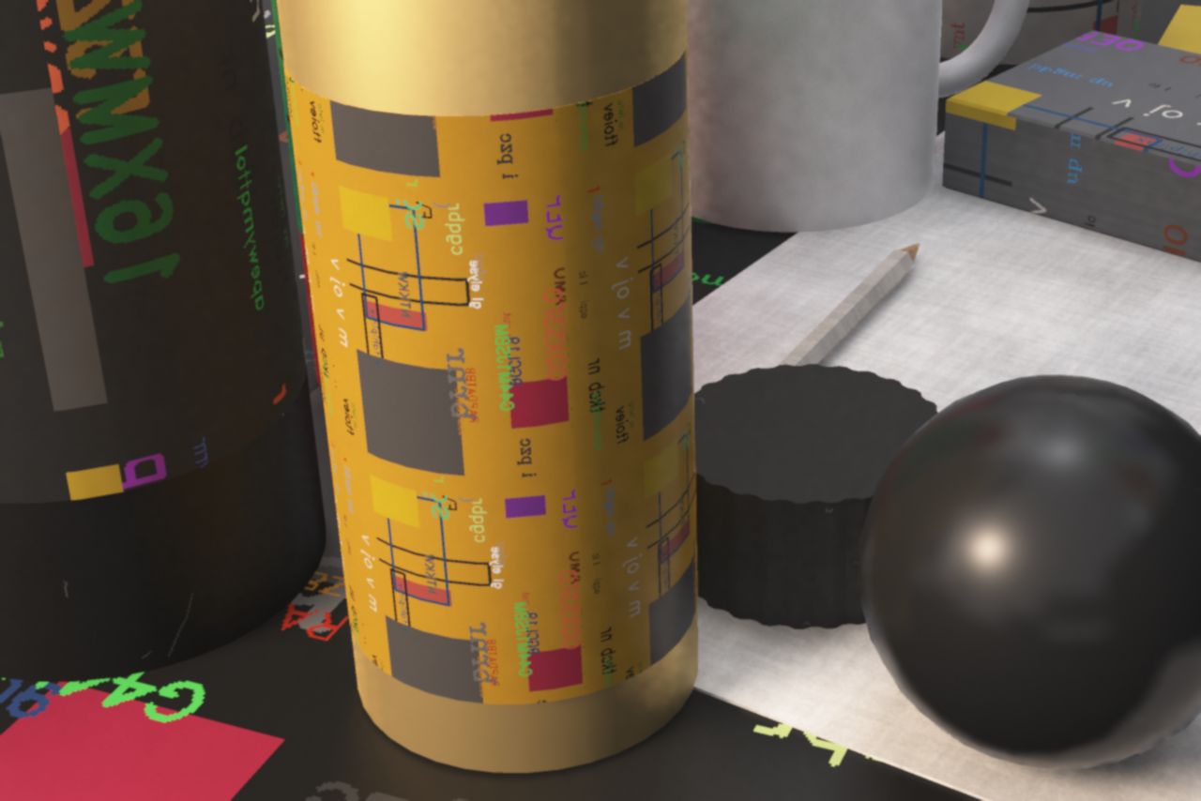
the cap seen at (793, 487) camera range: 381mm
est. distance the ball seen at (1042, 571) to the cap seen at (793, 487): 76mm
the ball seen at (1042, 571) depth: 312mm
